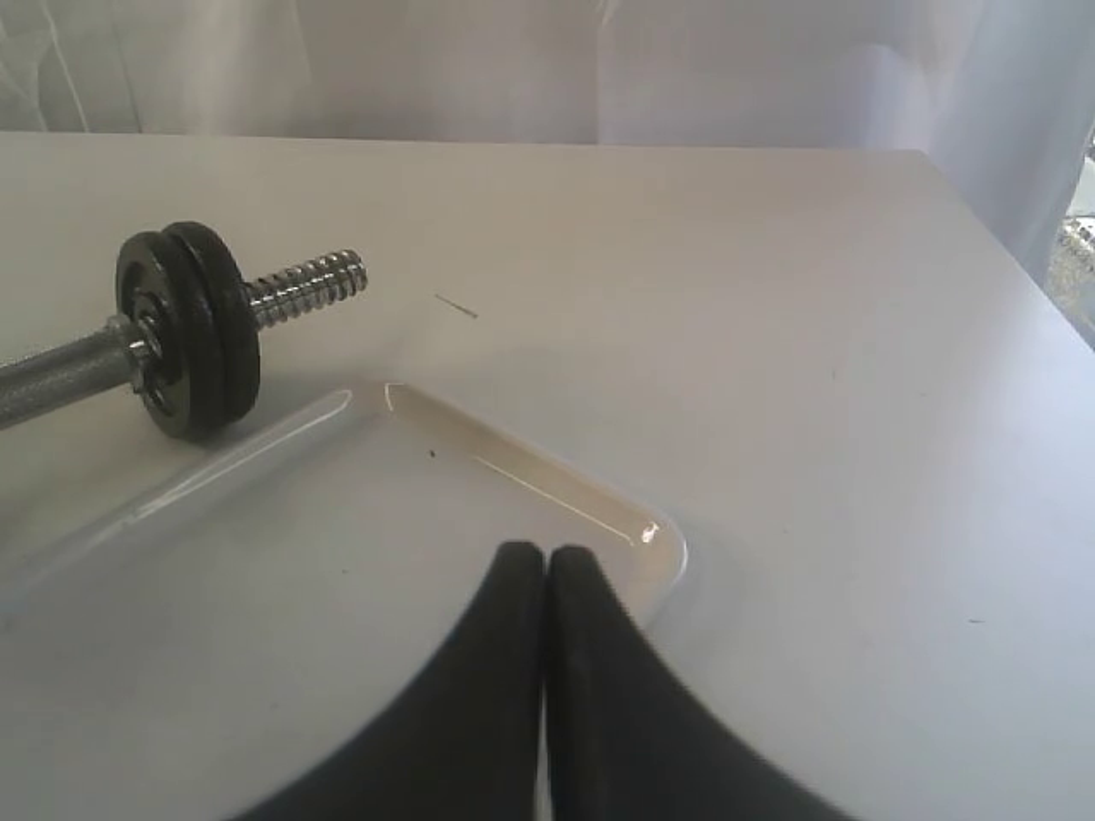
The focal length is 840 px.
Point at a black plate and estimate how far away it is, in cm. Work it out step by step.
Pixel: (236, 342)
Edges: (192, 222), (253, 402)
Size in the image = √((253 - 192)² + (402 - 222)²) = 190 px
Physical size ≈ 8.7 cm
Distance from the camera = focal length · physical size / size in the image = 840 · 8.7 / 190 = 38.5 cm
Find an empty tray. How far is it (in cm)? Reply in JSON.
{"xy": [344, 567], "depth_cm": 35.4}
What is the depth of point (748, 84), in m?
0.777
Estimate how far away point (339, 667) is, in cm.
31.4
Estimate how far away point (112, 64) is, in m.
0.794
